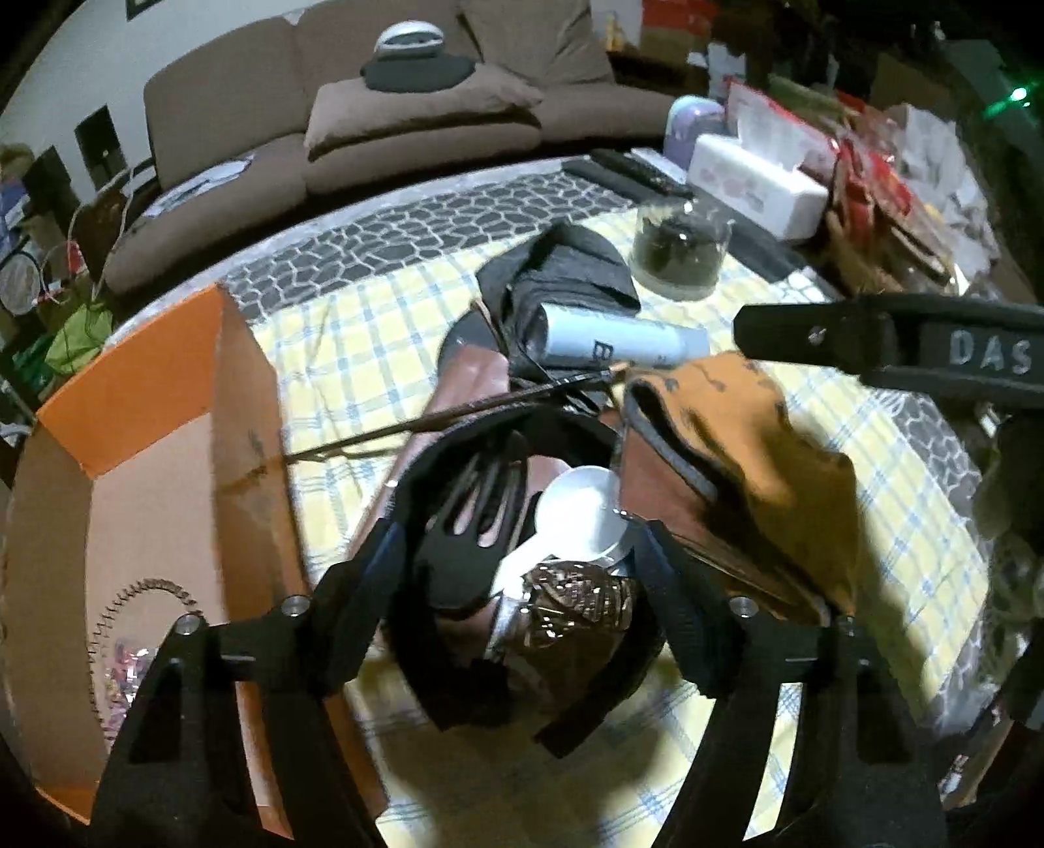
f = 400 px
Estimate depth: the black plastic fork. Approx. 16.4 centimetres.
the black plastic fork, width Approx. 3.5 centimetres.
